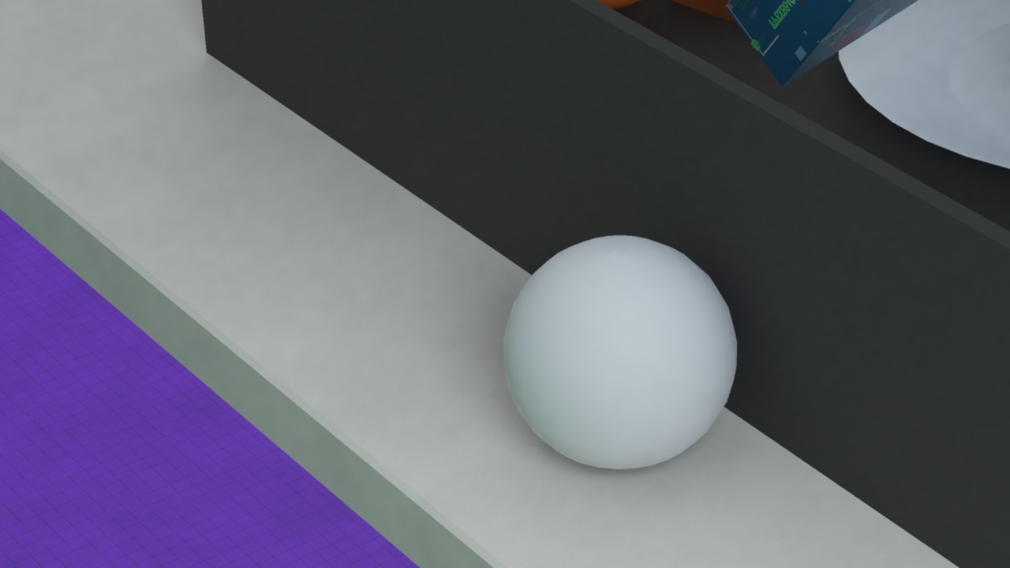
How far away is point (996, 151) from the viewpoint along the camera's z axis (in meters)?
1.05

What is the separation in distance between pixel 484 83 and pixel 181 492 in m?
1.03

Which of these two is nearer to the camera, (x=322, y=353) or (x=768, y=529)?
(x=768, y=529)

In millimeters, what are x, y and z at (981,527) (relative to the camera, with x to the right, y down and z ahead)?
(143, 73, 854)

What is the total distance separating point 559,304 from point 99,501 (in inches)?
44.94

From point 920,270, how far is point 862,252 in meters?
0.03

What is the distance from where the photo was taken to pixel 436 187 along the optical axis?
1.05 m

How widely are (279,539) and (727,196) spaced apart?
1071 mm

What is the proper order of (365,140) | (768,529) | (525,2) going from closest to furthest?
1. (768,529)
2. (525,2)
3. (365,140)

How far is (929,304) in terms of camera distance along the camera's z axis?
0.84 m

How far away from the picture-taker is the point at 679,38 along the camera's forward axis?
1.16 meters

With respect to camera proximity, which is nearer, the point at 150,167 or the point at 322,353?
the point at 322,353

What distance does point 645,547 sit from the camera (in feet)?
2.90

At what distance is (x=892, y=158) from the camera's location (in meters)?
1.08

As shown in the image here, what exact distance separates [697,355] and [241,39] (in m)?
0.33

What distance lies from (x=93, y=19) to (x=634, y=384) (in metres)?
0.42

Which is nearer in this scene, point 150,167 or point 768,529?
point 768,529

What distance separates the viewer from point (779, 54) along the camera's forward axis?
3.284ft

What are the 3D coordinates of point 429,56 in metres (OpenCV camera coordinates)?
(-0.027, -0.082, 1.025)

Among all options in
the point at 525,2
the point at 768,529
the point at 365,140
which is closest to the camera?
the point at 768,529

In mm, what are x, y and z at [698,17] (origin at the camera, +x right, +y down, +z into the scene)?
(80, -110, 1179)

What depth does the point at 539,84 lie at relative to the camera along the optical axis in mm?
971

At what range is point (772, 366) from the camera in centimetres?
91.5
